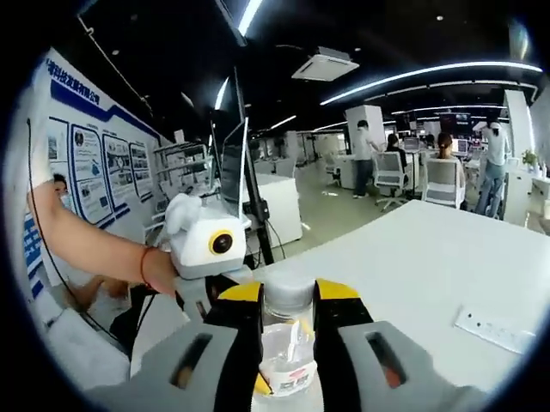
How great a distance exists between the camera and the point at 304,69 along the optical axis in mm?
2583

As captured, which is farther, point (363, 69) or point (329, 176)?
point (329, 176)

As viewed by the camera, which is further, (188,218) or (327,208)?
(327,208)

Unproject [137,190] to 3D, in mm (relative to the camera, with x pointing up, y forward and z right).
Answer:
(173, 2459, -2667)

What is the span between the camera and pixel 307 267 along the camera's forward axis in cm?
45.8

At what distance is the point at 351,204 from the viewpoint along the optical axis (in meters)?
3.082

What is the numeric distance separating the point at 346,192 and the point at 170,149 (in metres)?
4.368

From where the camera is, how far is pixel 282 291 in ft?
0.317

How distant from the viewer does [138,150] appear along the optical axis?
2.636 meters

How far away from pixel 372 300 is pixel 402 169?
8.537 ft

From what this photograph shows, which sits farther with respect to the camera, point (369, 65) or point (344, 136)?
point (344, 136)

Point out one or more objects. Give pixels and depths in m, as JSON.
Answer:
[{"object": "cap", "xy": [288, 293], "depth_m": 0.096}]

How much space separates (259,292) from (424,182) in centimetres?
230.6

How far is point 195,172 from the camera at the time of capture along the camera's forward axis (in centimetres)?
397.3

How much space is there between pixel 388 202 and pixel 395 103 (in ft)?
11.735

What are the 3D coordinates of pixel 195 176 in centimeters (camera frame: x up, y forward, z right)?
(56.3, 396.5, -215.4)

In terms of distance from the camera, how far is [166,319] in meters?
0.279

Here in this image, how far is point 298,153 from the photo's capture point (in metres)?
4.945
